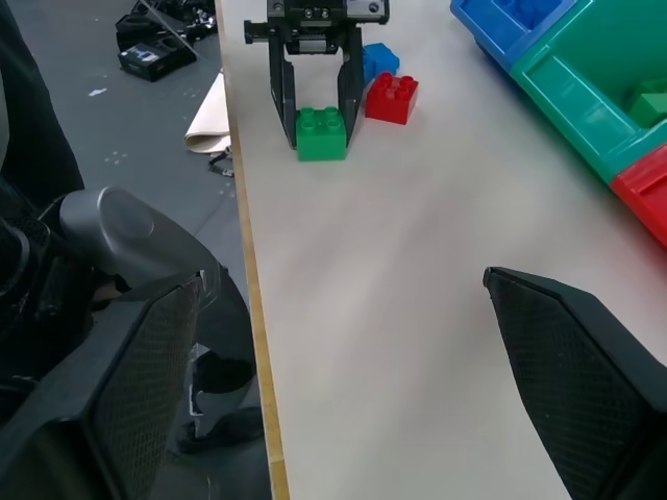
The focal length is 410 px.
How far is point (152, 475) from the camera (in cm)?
7.1
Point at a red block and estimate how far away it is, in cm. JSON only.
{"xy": [391, 98], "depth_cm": 28.7}
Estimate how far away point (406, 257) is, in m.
0.223
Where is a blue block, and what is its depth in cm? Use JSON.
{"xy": [380, 57], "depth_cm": 33.1}
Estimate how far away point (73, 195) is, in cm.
39.8
